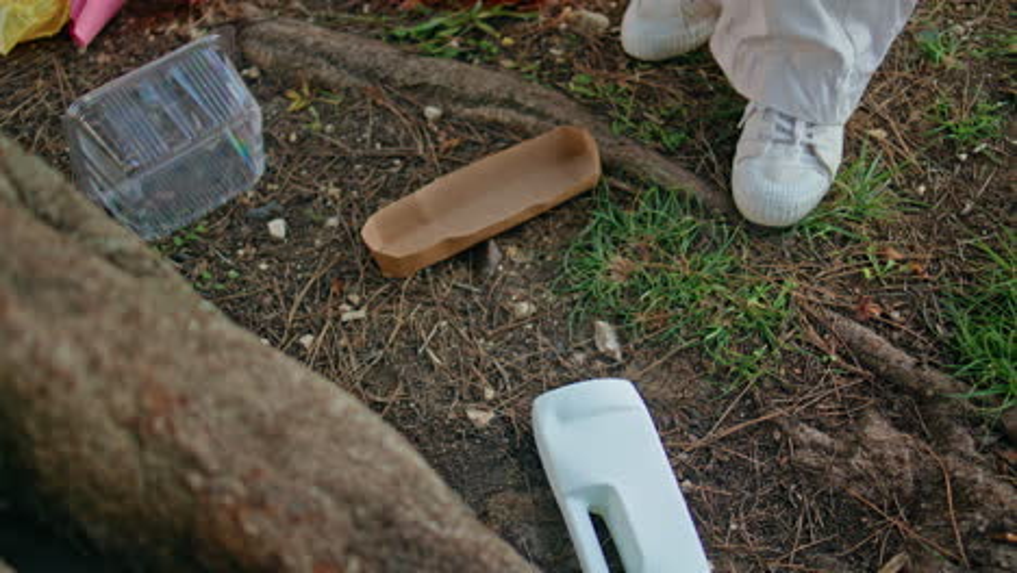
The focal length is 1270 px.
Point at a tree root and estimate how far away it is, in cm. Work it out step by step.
Position in the image: (453, 94)
Edges: (244, 24), (726, 194)
Apparent span = √((726 - 244)² + (194 - 24)²) = 511 px
Physical span ≈ 52.0 cm
Distance from the camera = focal length · physical span / apparent span = 1270 · 52.0 / 511 = 129.2 cm
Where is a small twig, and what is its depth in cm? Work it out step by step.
Position in the image: (948, 502)
Edges: (924, 441), (968, 567)
Apparent span = √((968 - 924)² + (567 - 441)²) = 133 px
Physical span ≈ 10.6 cm
Distance from the camera = focal length · physical span / apparent span = 1270 · 10.6 / 133 = 101.2 cm
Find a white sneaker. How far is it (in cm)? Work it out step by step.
Position in the image: (783, 166)
Edges: (757, 222), (802, 120)
Apparent span = √((802 - 757)² + (222 - 120)²) = 111 px
Physical span ≈ 10.2 cm
Distance from the camera = focal length · physical span / apparent span = 1270 · 10.2 / 111 = 116.7 cm
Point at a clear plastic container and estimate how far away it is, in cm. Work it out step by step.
Position in the image: (168, 139)
Edges: (83, 189), (248, 92)
Apparent span = √((248 - 83)² + (189 - 92)²) = 191 px
Physical span ≈ 18.3 cm
Distance from the camera = focal length · physical span / apparent span = 1270 · 18.3 / 191 = 121.7 cm
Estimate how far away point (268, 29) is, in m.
1.326
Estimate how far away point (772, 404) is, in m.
1.077
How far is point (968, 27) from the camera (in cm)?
130.8
